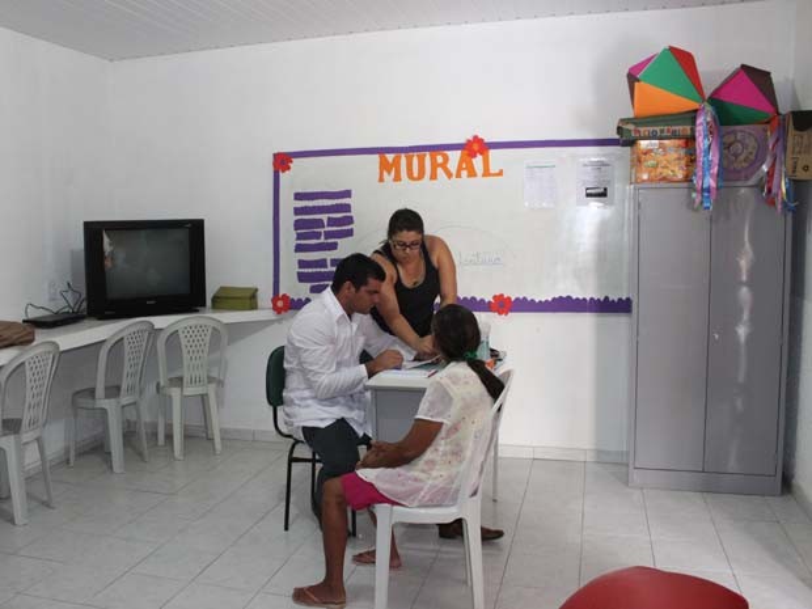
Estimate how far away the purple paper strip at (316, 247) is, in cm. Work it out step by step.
Edges: (294, 246), (338, 247)
Real size ≈ 28.4 cm
Size in pixels = √((338 - 294)² + (247 - 246)²) = 44 px
Focal length ≈ 770 px
Distance = focal length × real size / size in pixels = 770 × 28.4 / 44 = 497.0 cm
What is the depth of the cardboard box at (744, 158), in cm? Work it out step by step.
Edges: (744, 125), (744, 184)
Real size ≈ 29.9 cm
Size in pixels = 184 - 125 = 59 px
Distance = focal length × real size / size in pixels = 770 × 29.9 / 59 = 390.2 cm
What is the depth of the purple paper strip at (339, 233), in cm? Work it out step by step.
Edges: (324, 235), (353, 232)
Real size ≈ 18.8 cm
Size in pixels = √((353 - 324)² + (235 - 232)²) = 29 px
Distance = focal length × real size / size in pixels = 770 × 18.8 / 29 = 499.2 cm
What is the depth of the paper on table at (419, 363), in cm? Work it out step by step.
Edges: (403, 365), (439, 363)
Real size ≈ 16.4 cm
Size in pixels = √((439 - 403)² + (365 - 363)²) = 36 px
Distance = focal length × real size / size in pixels = 770 × 16.4 / 36 = 350.8 cm
